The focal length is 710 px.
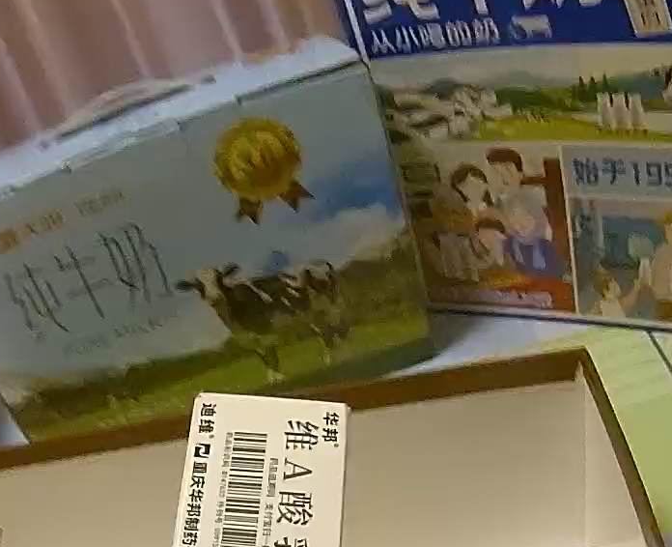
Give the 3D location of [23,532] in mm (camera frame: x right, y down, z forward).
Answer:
(-155, 124, 318)

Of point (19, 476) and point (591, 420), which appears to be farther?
point (19, 476)

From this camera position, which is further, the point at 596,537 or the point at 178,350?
the point at 178,350

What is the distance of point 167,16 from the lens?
4.072 feet

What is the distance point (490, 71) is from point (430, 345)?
0.588 ft

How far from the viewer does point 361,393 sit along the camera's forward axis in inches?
10.83

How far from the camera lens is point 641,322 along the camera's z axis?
44.6cm

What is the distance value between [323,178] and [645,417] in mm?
225

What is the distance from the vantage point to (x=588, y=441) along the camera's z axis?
27.3 centimetres

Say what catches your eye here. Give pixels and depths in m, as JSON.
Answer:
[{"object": "carton", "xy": [490, 472], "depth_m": 0.288}, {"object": "white ointment box", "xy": [258, 530], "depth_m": 0.140}]

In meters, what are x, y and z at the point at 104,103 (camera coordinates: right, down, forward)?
(-0.147, -0.117, 0.454)

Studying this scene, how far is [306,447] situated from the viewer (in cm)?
15.3

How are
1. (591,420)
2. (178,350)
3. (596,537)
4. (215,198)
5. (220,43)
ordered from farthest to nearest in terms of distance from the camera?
(220,43) > (178,350) > (215,198) > (596,537) > (591,420)

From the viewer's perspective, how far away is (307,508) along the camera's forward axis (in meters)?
0.144

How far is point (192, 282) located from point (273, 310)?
0.171ft

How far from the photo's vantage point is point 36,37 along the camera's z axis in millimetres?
1203

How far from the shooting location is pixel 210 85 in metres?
0.418

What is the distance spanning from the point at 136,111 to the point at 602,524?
0.332m
